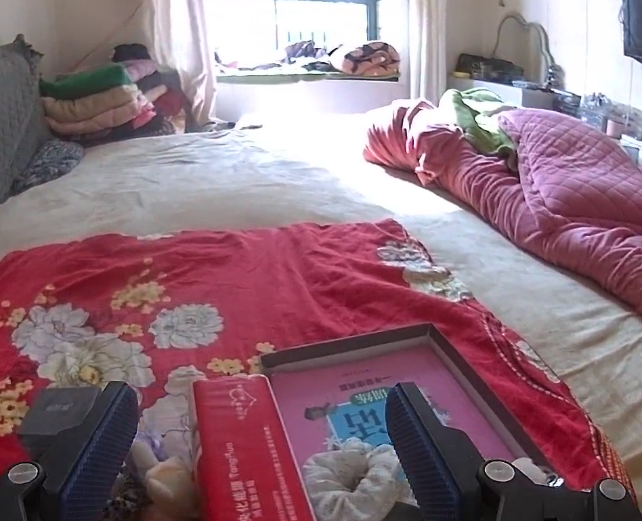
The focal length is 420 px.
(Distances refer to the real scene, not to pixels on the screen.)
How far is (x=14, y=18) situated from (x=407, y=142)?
7.068 feet

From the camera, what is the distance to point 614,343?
1.704 feet

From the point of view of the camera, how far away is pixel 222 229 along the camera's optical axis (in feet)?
2.795

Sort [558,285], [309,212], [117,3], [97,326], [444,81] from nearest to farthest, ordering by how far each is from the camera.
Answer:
[97,326], [558,285], [309,212], [117,3], [444,81]

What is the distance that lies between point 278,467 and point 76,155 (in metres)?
1.648

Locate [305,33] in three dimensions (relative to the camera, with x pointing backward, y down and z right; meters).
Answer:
(-3.357, -2.030, -0.081)

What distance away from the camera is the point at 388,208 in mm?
973

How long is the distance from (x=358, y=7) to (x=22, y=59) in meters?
2.963

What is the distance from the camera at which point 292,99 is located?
2.916m

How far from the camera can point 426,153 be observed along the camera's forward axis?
109.3 cm

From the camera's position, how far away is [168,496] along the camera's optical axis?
10.27 inches

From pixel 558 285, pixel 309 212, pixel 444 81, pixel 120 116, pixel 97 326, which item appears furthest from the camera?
pixel 444 81

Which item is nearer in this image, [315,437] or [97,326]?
[315,437]

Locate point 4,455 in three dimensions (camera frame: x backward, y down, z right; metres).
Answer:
(-0.315, 0.208, -0.331)

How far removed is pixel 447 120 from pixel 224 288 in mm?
888

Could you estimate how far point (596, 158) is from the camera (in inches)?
35.09

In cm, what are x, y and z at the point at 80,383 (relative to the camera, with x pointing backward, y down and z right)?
(-42.9, 14.9, -28.6)

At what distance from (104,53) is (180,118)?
777 mm

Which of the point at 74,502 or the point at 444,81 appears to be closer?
the point at 74,502

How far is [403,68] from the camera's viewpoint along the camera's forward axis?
3.010 m

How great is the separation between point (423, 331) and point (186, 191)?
78.9 centimetres

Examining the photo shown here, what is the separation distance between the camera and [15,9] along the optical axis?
152.9 centimetres

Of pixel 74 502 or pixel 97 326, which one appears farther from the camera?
pixel 97 326
